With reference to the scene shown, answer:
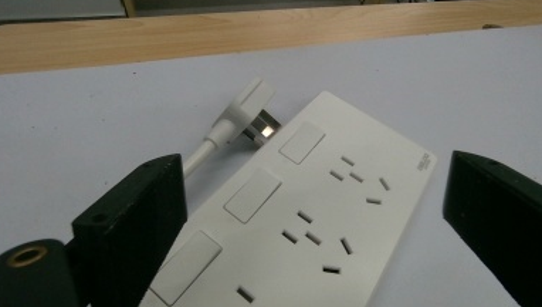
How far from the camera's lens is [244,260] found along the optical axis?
13.3cm

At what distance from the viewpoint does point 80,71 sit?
0.733 feet

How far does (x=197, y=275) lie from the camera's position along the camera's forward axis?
0.420 ft

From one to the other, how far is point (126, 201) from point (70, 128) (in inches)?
6.15

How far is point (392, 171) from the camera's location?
171mm

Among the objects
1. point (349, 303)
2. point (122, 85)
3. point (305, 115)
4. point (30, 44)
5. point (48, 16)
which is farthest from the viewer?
point (48, 16)

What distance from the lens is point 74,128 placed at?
0.195m

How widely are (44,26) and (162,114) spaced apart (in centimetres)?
17.5

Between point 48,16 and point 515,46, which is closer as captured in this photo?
point 515,46

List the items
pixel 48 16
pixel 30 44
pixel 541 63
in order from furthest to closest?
pixel 48 16, pixel 541 63, pixel 30 44

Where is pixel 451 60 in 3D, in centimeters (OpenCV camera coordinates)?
(17.6, -9.0, 29.0)

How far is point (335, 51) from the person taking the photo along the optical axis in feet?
0.902

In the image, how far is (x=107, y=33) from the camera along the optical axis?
287mm

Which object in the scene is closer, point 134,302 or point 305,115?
point 134,302

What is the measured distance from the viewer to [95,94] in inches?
8.39

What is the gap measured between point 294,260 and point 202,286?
40 millimetres

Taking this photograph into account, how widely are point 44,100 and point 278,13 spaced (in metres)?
0.242

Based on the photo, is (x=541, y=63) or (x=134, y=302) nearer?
(x=134, y=302)

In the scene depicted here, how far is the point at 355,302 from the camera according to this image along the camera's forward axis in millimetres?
129

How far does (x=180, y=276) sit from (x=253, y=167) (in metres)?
0.062

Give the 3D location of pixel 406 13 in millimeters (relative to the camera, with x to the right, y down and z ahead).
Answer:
(172, -177, 379)

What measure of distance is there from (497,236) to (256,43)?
0.274 m

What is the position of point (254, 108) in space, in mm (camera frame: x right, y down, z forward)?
(-9, -26, 179)
